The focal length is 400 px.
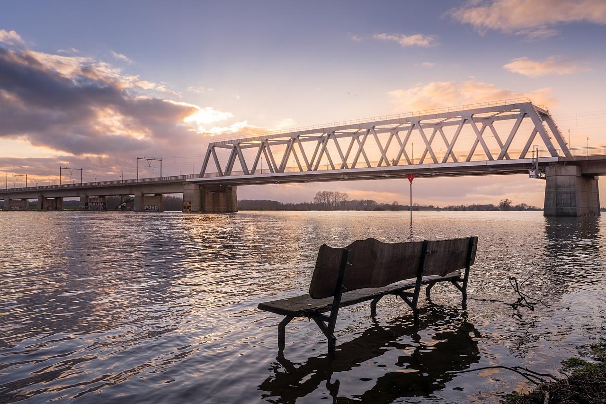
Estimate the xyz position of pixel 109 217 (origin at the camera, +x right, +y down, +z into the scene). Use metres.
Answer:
(-31.56, 2.55, 66.00)

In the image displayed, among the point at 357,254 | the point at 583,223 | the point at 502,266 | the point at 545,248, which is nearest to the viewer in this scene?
the point at 357,254

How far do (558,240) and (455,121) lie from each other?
53864 millimetres

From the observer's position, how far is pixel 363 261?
554 cm

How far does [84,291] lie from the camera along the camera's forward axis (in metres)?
9.04

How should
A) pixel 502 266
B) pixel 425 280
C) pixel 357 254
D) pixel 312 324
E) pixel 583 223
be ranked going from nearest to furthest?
1. pixel 357 254
2. pixel 312 324
3. pixel 425 280
4. pixel 502 266
5. pixel 583 223

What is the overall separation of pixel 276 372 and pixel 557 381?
9.50ft

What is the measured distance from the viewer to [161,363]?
4.80 metres

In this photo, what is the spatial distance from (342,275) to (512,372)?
218 cm

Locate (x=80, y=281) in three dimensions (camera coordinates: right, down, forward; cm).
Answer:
(-566, 201, 1030)

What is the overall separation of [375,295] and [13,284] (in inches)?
348

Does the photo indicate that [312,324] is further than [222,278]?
No

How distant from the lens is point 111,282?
1005 cm

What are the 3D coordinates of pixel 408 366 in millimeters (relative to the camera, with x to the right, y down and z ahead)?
(1238, 1927, 4730)

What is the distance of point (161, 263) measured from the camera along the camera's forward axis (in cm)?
1348

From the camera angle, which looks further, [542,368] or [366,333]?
[366,333]

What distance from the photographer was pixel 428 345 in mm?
5434

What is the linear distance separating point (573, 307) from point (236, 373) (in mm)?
6386

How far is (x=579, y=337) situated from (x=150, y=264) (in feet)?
38.3

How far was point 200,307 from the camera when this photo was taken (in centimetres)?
755

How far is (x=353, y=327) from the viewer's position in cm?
637

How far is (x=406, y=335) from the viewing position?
593 centimetres

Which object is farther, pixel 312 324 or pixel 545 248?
pixel 545 248
